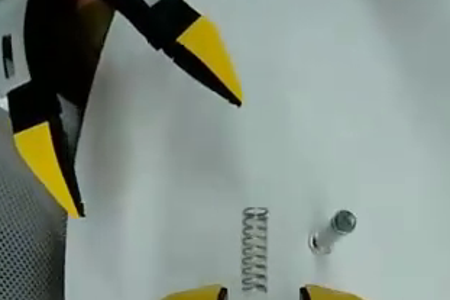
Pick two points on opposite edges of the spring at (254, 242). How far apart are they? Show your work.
Actual size ≈ 5.4 cm
Edge pixels: (254, 207), (254, 292)
Size in the image = 292 - 207 = 85 px
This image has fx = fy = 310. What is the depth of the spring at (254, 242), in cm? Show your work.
Depth = focal length · actual size / size in the image = 310 · 5.4 / 85 = 19.7 cm
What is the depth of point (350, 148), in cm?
21.6
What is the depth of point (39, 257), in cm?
18.5
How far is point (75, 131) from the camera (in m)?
0.23
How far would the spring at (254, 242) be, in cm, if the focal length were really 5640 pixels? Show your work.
Depth = focal length · actual size / size in the image = 5640 · 5.4 / 85 = 358.3 cm
